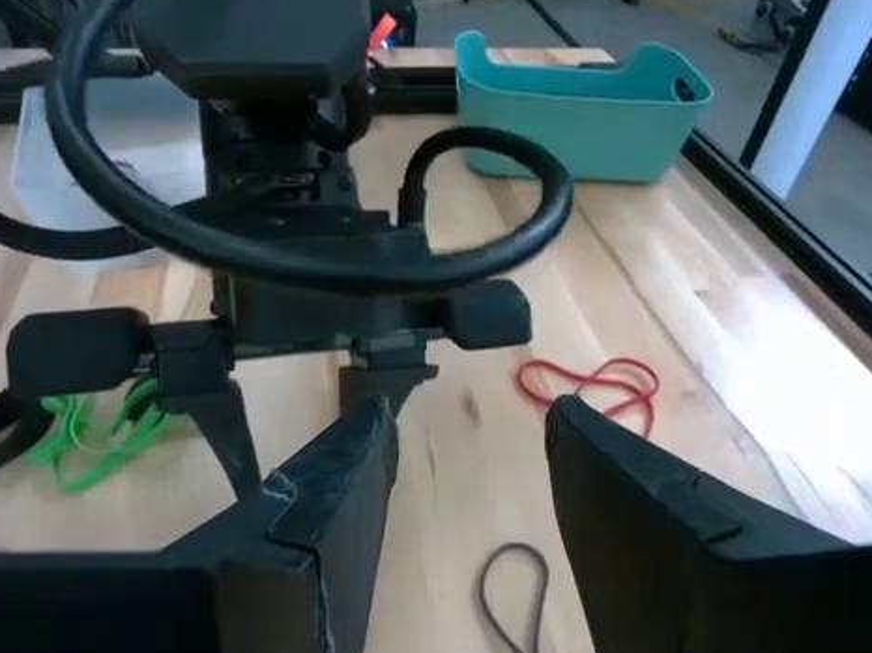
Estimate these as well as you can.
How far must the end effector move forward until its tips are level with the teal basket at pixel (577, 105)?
It's 39.2 centimeters.

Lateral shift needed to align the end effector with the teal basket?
Should be 10.6 centimeters right.

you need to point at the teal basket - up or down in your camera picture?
Up, toward the teal basket.

